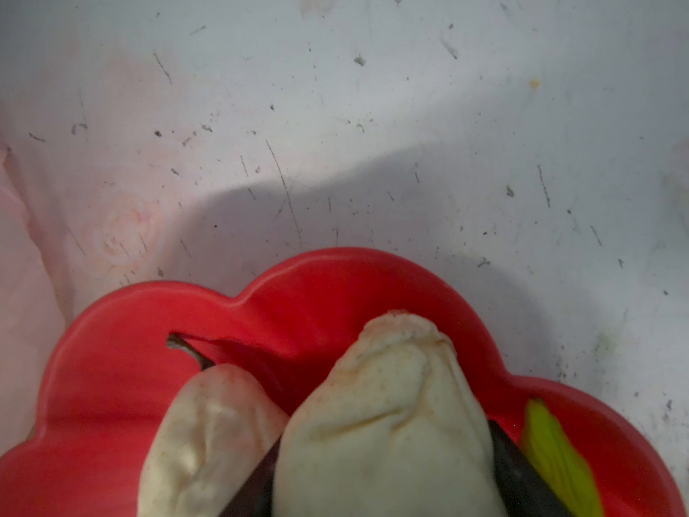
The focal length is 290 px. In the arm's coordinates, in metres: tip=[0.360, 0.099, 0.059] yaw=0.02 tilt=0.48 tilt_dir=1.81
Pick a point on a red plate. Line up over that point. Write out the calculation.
Red plate: at (123, 380)
Where the gripper would land: (394, 377)
Offset right in the image ≈ -0.104 m
Offset up in the image ≈ 0.008 m
Image right, in the arm's axes = (cos(yaw), sin(yaw)) = (cos(0.02), sin(0.02)) = (1.000, 0.020)
Image up, in the arm's axes = (-sin(yaw), cos(yaw)) = (-0.020, 1.000)
Move = offset right * image right + offset up * image up = -0.104 * (1.000, 0.020) + 0.008 * (-0.020, 1.000) = (-0.104, 0.006) m
Target = tip + move = (0.360, 0.099) + (-0.104, 0.006) = (0.256, 0.105) m
Length of the move = sqrt((-0.104)^2 + 0.006^2) = 0.104 m
Lined up to begin with (within 0.02 m)? 0.104 >= 0.02, so no
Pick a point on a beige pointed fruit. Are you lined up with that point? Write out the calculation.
Beige pointed fruit: at (392, 394)
Where the gripper would land: (394, 377)
Offset right in the image ≈ 0.005 m
Offset up in the image ≈ 0.022 m, after correcting for the viewing angle (in raw pixels, the point is below the landing spot)
Image right, in the arm's axes = (cos(yaw), sin(yaw)) = (cos(0.02), sin(0.02)) = (1.000, 0.020)
Image up, in the arm's axes = (-sin(yaw), cos(yaw)) = (-0.020, 1.000)
Move = offset right * image right + offset up * image up = 0.005 * (1.000, 0.020) + 0.022 * (-0.020, 1.000) = (0.005, 0.022) m
Target = tip + move = (0.360, 0.099) + (0.005, 0.022) = (0.365, 0.121) m
Length of the move = sqrt(0.005^2 + 0.022^2) = 0.023 m
Lined up (within 0.02 m)? 0.023 >= 0.02, so no
